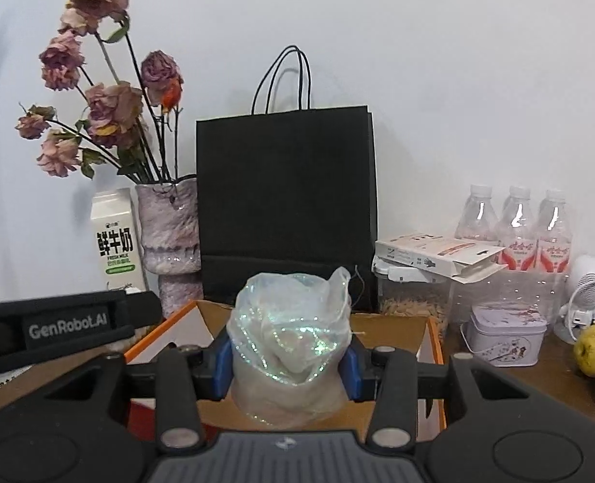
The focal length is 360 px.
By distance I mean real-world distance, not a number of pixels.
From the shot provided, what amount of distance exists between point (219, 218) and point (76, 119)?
1.649 feet

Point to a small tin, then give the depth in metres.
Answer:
(506,337), 0.392 metres

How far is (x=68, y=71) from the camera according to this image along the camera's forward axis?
446 millimetres

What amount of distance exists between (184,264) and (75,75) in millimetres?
375

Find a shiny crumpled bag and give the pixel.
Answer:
(291, 349)

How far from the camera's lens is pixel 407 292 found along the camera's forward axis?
459 millimetres

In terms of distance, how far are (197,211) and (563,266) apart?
55.1cm

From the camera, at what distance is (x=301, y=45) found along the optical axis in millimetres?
509

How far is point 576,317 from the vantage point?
16.25 inches

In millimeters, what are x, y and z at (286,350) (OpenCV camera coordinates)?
(-3, 34, 107)

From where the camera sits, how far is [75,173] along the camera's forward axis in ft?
2.360

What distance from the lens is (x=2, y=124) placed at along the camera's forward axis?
78.2 centimetres

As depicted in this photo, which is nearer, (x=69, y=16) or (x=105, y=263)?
(x=69, y=16)

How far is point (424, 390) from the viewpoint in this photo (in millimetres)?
89

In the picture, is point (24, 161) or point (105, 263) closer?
point (105, 263)

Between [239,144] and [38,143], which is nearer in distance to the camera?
[239,144]

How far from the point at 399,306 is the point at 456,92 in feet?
1.053

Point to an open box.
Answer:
(429, 347)

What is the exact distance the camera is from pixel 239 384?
11.0 cm

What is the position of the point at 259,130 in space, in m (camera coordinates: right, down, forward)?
(-0.050, -0.146, 0.456)
